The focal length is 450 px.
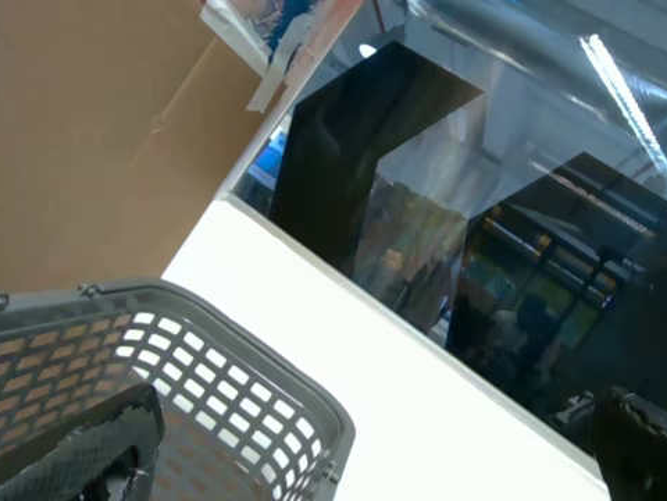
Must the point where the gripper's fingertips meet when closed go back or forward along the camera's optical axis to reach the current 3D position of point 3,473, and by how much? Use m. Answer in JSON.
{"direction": "back", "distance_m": 0.031}

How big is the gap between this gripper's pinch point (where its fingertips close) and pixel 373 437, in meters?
0.72

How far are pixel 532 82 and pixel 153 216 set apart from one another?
2.316ft

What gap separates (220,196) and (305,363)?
1.170ft

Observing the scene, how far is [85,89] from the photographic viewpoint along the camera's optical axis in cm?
55.1

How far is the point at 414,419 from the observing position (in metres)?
0.74

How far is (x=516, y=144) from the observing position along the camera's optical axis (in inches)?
31.23

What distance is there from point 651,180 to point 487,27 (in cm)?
41.0

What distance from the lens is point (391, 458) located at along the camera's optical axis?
746mm

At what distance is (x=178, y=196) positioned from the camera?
2.579ft

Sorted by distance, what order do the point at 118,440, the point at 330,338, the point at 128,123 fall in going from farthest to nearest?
the point at 330,338, the point at 128,123, the point at 118,440

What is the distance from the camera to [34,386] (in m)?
0.44

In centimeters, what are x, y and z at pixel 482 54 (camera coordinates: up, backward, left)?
(36.8, -82.6, -28.2)

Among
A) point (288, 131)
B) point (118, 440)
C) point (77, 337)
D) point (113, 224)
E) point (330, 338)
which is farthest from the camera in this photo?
point (288, 131)

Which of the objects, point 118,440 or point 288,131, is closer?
point 118,440

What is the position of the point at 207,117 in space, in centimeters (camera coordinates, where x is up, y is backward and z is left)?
(21.0, -73.3, 19.7)

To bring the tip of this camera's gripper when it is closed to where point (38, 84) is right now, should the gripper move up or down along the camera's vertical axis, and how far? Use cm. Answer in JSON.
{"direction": "up", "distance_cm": 21.1}

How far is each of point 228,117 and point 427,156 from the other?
357 millimetres

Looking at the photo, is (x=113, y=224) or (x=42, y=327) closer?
(x=42, y=327)

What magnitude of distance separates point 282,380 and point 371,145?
0.49 m

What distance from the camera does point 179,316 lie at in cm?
56.4

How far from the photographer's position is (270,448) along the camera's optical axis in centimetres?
54.4

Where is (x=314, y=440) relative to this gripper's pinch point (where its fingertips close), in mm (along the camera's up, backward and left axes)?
(-182, -421, 28)

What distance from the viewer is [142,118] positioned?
63.7cm

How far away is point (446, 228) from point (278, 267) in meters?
0.32

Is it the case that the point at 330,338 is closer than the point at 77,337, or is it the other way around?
the point at 77,337

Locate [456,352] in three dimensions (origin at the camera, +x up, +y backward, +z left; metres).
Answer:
(-0.181, -0.784, -0.219)
